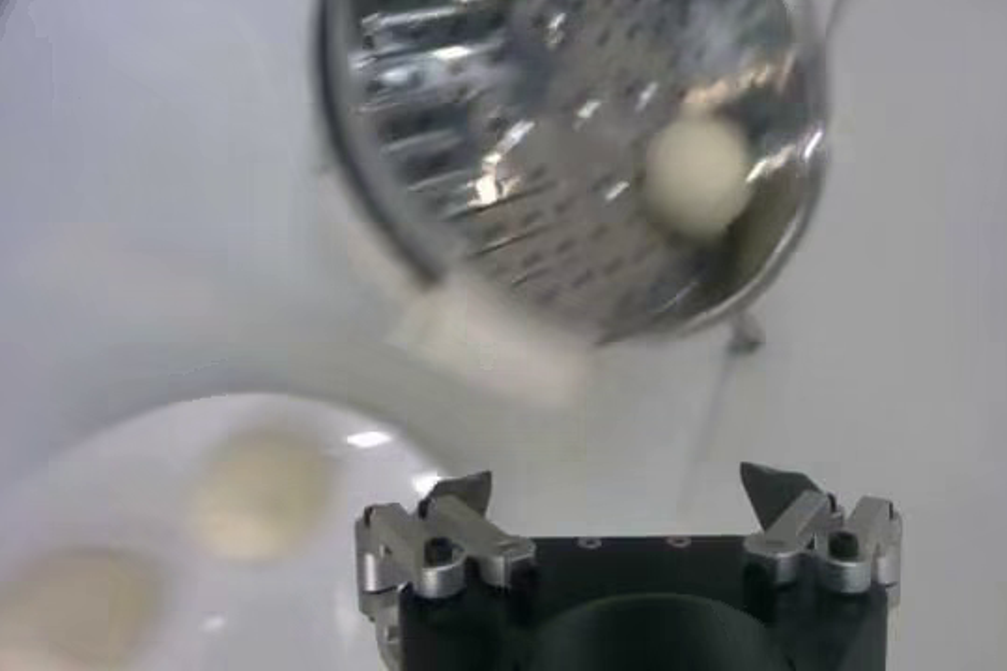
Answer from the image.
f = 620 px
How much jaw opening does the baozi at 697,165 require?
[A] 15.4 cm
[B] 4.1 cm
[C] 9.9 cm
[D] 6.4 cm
D
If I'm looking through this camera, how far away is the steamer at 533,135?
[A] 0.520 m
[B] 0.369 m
B
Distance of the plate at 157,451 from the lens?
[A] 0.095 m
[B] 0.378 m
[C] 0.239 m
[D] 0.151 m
B
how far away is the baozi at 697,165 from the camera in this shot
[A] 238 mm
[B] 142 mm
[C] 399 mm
C
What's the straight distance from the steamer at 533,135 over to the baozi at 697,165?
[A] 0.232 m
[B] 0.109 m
B
